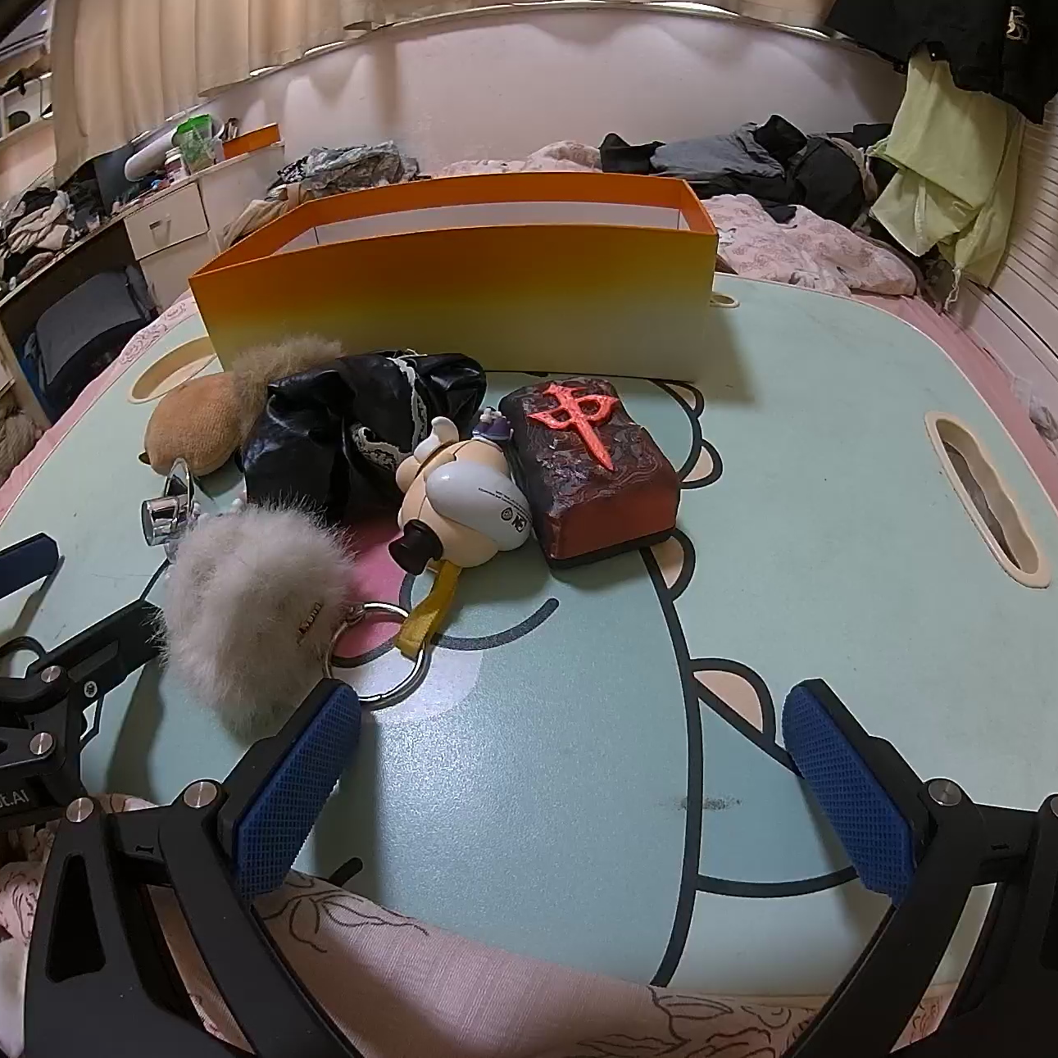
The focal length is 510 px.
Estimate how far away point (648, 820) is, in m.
0.10
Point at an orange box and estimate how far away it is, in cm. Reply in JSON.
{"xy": [519, 271], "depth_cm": 16.3}
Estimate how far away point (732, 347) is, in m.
0.22
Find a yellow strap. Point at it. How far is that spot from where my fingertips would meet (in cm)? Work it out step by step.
Where the fingertips would meet: at (572, 681), depth ≈ 12.9 cm
Yellow strap: at (418, 627), depth ≈ 12.3 cm
Forward = object depth - fingertip depth = 12.3 - 12.9 = -0.6 cm
Right of the fingertips ≈ -3.9 cm
Down from the fingertips ≈ -1.5 cm
Total distance = √(forward² + right² + down²) = √((-0.6)² + (-3.9)² + (-1.5)²) = 4.2 cm
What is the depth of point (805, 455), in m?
0.17
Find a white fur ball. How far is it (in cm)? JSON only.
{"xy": [254, 612], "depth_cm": 9.6}
